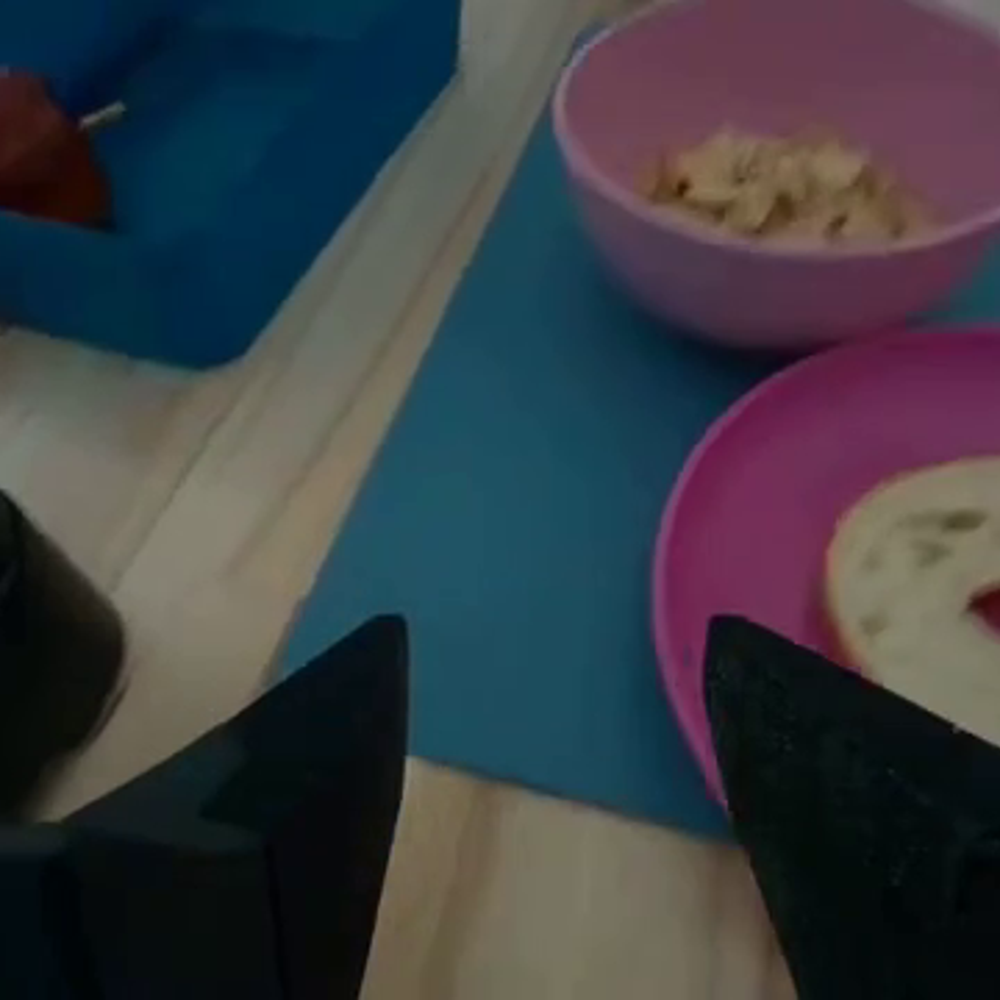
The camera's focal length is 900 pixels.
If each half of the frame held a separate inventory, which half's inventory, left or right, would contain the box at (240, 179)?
left
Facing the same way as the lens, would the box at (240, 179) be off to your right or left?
left
